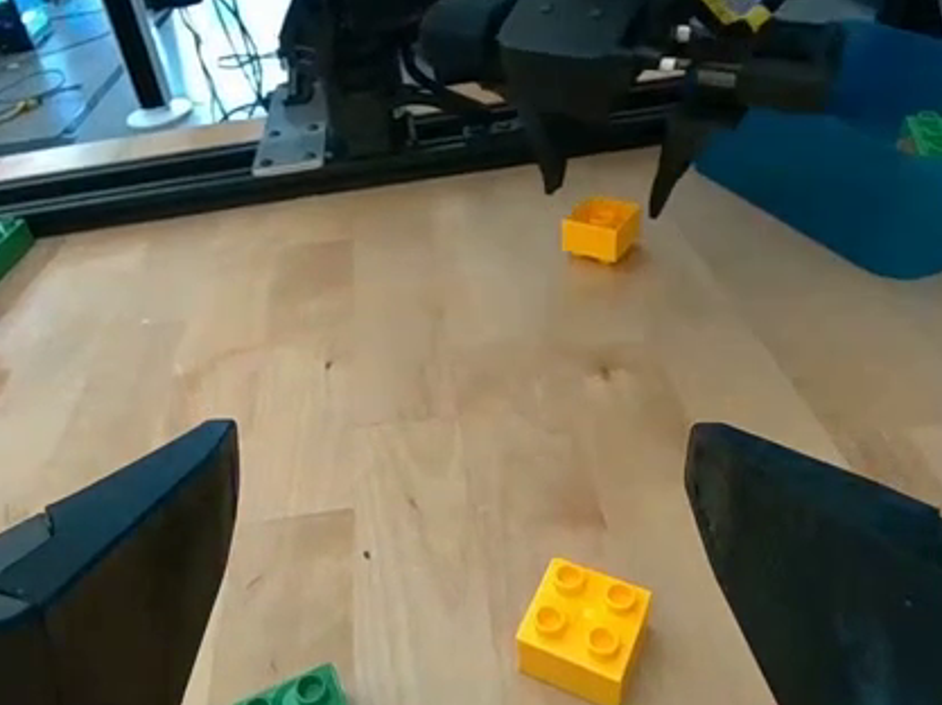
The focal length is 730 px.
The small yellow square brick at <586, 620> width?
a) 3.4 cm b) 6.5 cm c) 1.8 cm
a
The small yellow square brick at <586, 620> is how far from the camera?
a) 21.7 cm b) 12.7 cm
a
